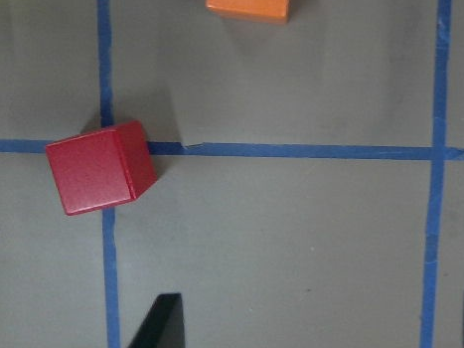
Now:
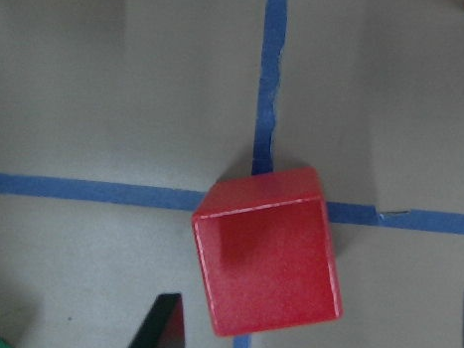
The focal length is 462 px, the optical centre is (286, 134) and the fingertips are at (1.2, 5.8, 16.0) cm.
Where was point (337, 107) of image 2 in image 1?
[150, 82]
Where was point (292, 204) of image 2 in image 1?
[99, 134]
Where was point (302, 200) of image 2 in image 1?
[104, 131]
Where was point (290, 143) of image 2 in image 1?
[123, 106]
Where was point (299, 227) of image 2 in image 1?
[106, 147]
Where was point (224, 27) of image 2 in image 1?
[73, 37]
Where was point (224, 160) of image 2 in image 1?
[81, 119]
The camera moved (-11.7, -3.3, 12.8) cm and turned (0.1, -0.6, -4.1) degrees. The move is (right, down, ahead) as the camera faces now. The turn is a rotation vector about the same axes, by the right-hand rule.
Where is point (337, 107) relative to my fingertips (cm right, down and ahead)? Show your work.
In image 1: (150, 82)
Lens distortion: small
Corrected for the turn = (150, 82) rotated by (-0.1, 0.6, 4.1) degrees = (159, 74)
Shift in x = 159 - 337 = -178 px
Pixels from centre = 159 - 286 = -127 px
Depth = (focal length · move right - pixels from centre · move ahead) / shift = (462 · (-11.7) - (-127) · 12.8) / (-178) = (-5405.4 - (-1625.6)) / (-178) = -3779.8 / (-178) = 21.2 cm
Right of the camera = (x - centre x) · depth / focal length = (337 - 286) · 21.2 / 462 = 2.3 cm
Down from the camera = (y - centre y) · depth / focal length = (107 - 134) · 21.2 / 462 = -1.2 cm
From the fingertips = (right, down, depth) - fingertips = (2.3, -1.2, 21.2) - (1.2, 5.8, 16.0) = (1.1, -7.0, 5.2) cm
Between the fingers? no
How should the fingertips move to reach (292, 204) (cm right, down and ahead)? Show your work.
In image 1: (99, 134)
Lens distortion: small
Corrected for the turn = (99, 134) rotated by (-0.1, 0.6, 4.1) degrees = (105, 122)
Shift in x = 105 - 292 = -187 px
Pixels from centre = 105 - 286 = -181 px
Depth = (focal length · move right - pixels from centre · move ahead) / shift = (462 · (-11.7) - (-181) · 12.8) / (-187) = (-5405.4 - (-2316.8)) / (-187) = -3088.6 / (-187) = 16.5 cm
Right of the camera = (x - centre x) · depth / focal length = (292 - 286) · 16.5 / 462 = 0.2 cm
Down from the camera = (y - centre y) · depth / focal length = (204 - 134) · 16.5 / 462 = 2.5 cm
From the fingertips = (right, down, depth) - fingertips = (0.2, 2.5, 16.5) - (1.2, 5.8, 16.0) = (-1.0, -3.3, 0.5) cm
Between the fingers? no
